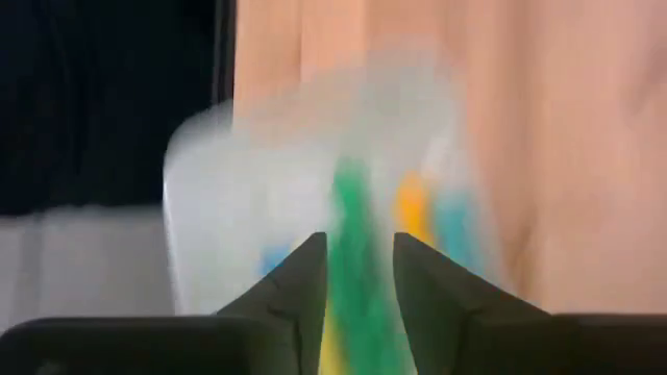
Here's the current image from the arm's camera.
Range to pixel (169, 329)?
About 3.5 centimeters.
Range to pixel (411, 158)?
About 19.5 centimeters.
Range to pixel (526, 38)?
About 17.4 centimeters.
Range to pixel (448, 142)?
About 18.7 centimeters.
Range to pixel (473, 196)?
About 18.1 centimeters.
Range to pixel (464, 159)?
About 18.4 centimeters.
